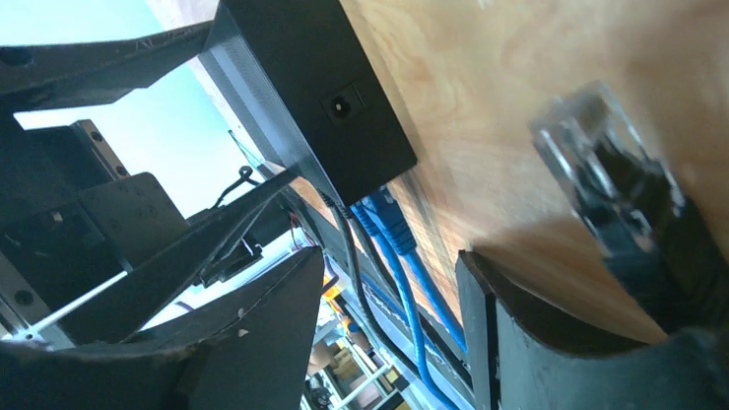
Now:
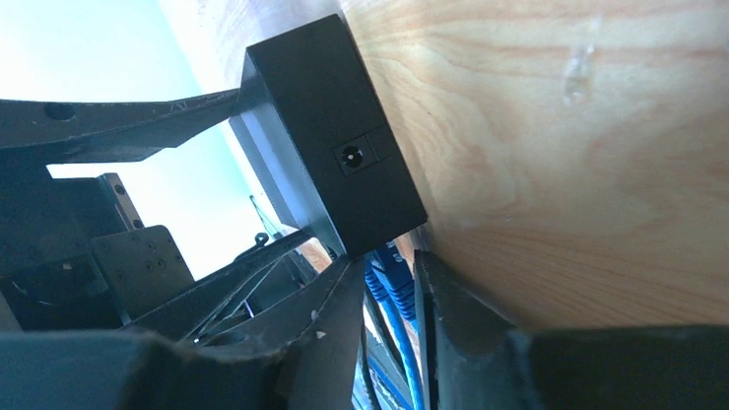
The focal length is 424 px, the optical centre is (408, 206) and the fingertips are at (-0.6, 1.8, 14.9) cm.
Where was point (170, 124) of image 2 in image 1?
[137, 64]
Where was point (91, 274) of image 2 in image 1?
[84, 226]
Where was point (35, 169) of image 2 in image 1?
[3, 119]
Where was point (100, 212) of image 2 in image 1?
[80, 160]
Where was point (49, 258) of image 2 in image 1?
[36, 209]
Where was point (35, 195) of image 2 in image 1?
[8, 146]
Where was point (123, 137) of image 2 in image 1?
[89, 80]
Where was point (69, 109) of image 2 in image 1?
[25, 54]
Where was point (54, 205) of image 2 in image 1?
[31, 155]
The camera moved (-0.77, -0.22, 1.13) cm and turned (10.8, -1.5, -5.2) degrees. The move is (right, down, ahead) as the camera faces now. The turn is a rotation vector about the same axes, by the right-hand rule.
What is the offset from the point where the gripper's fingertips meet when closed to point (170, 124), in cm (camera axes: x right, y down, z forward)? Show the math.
Match in image 1: (137, 64)
Lens distortion: small
Corrected for the turn = (137, 64) rotated by (-10.8, 1.5, 5.2) degrees = (174, 128)
Shift in x = 174 − 170 = 4 px, too small to triangulate
Depth by eye ≈ 19.3 cm
Right of the camera = (x − centre x) × depth ÷ focal length = (170 − 408) × 19.3 ÷ 424 = -10.8 cm
Down from the camera = (y − centre y) × depth ÷ focal length = (124 − 206) × 19.3 ÷ 424 = -3.7 cm
From the fingertips = (right, down, depth) − fingertips = (-10.8, -3.7, 19.3) − (-0.6, 1.8, 14.9) = (-10.2, -5.5, 4.4) cm
Would closing now pinch that exact spot? no
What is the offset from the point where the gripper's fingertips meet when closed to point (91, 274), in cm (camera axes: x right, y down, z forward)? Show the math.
Match in image 1: (84, 226)
Lens distortion: small
Corrected for the turn = (84, 226) rotated by (-10.8, 1.5, 5.2) degrees = (91, 277)
Shift in y = 277 − 274 = 3 px, too small to triangulate
Depth by eye ≈ 17.6 cm
Right of the camera ≈ -13.4 cm
Down from the camera ≈ 2.9 cm
From the fingertips = (right, down, depth) − fingertips = (-13.4, 2.9, 17.6) − (-0.6, 1.8, 14.9) = (-12.8, 1.1, 2.7) cm
Would closing now pinch that exact spot? no
